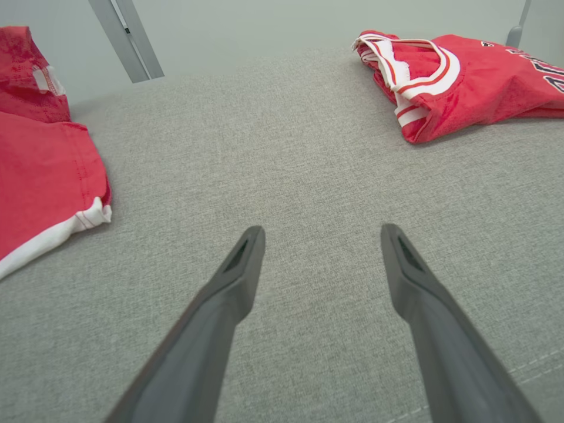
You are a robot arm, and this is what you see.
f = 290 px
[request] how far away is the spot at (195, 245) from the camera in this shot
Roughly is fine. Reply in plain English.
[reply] In this image, the depth of the spot at (195, 245) is roughly 7 inches.
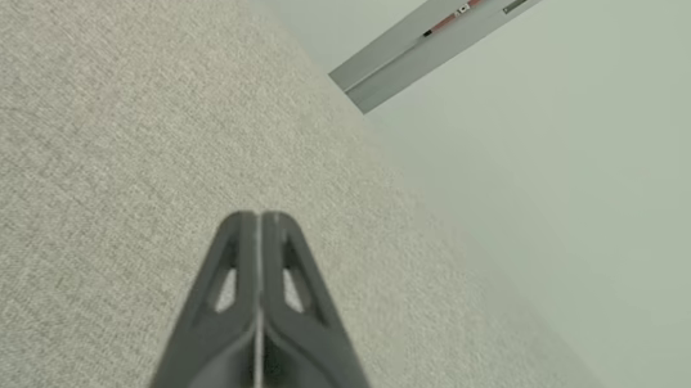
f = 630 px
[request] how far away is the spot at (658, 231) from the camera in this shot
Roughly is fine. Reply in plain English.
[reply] In this image, the depth of the spot at (658, 231) is roughly 37 inches.
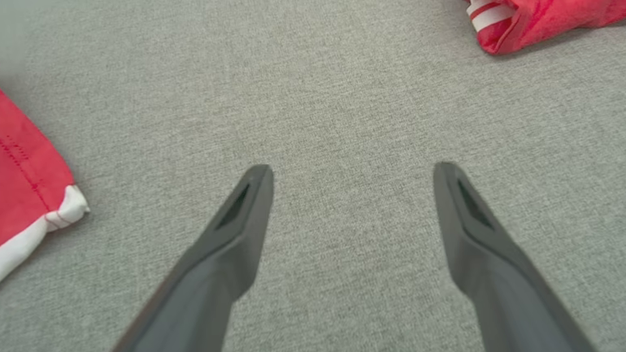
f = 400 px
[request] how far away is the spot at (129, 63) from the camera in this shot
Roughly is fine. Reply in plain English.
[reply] In this image, the depth of the spot at (129, 63) is roughly 10 inches.
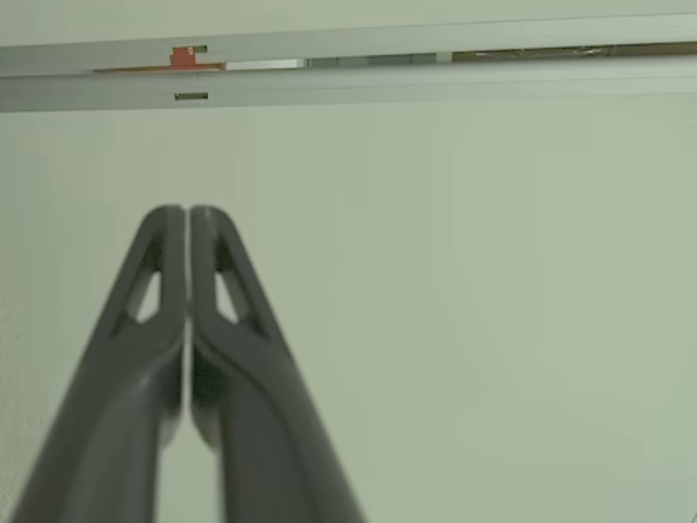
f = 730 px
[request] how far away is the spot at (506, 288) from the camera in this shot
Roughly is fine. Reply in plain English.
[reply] In this image, the depth of the spot at (506, 288) is roughly 38 inches.
